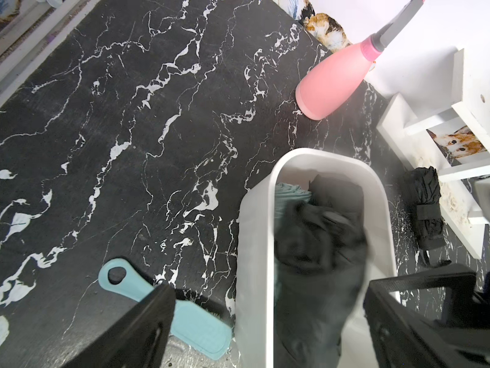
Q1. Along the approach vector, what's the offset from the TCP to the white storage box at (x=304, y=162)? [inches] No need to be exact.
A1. Around 6 inches

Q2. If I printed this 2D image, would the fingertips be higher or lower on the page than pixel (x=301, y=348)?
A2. Higher

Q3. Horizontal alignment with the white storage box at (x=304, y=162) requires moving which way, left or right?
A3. Right

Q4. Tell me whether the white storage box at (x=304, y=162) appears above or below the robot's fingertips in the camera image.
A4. Above

